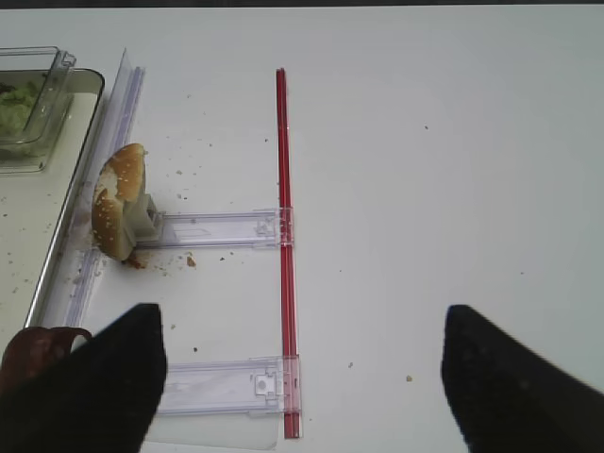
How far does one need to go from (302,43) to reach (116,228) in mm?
356

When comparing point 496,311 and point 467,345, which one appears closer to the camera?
point 467,345

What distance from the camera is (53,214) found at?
1.350ft

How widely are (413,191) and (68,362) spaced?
384 millimetres

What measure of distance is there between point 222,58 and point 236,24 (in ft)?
0.239

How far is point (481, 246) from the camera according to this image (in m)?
0.403

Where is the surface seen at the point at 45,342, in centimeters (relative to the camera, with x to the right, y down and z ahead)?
(-15.5, 7.8, 27.9)

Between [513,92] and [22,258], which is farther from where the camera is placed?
[513,92]

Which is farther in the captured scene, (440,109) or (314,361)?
(440,109)

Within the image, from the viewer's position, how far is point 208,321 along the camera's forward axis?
35.6 centimetres

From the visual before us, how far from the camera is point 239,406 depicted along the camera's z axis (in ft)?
1.046

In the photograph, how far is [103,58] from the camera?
0.548 meters

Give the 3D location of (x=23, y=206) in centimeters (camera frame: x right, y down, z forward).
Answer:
(-25.2, -0.5, 41.6)

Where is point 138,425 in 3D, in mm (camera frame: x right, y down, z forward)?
(-37, 47, 103)

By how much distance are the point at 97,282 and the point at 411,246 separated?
26.2cm

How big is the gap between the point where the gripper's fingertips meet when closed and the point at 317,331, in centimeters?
24.1

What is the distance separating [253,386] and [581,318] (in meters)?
0.260

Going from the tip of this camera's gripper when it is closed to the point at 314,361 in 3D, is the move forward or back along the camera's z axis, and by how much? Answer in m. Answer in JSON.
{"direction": "forward", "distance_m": 0.220}

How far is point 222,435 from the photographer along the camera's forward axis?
1.011 feet

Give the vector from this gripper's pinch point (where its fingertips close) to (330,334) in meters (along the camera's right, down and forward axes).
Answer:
(0.020, 0.060, 0.233)

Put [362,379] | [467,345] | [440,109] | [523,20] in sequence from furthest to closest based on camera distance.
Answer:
[523,20]
[440,109]
[362,379]
[467,345]

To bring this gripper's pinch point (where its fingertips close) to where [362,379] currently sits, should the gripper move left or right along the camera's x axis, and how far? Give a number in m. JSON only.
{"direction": "right", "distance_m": 0.042}

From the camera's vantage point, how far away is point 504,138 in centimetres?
48.4

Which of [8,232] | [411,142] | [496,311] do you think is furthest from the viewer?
[411,142]

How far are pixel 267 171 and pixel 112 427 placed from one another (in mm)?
368

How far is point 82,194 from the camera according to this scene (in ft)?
1.405

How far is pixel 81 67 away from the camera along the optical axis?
0.536 m
